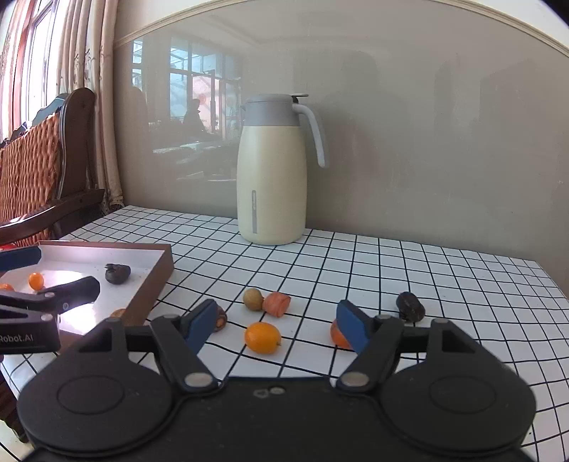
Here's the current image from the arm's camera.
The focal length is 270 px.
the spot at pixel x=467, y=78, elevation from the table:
36.2 centimetres
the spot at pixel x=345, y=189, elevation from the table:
8.4 centimetres
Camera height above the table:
21.8 centimetres
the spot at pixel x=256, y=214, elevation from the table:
6.1 centimetres
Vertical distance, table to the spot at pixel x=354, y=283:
0.0 centimetres
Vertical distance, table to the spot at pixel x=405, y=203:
7.4 centimetres
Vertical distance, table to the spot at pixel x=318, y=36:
41.7 centimetres
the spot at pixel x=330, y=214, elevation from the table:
2.7 centimetres
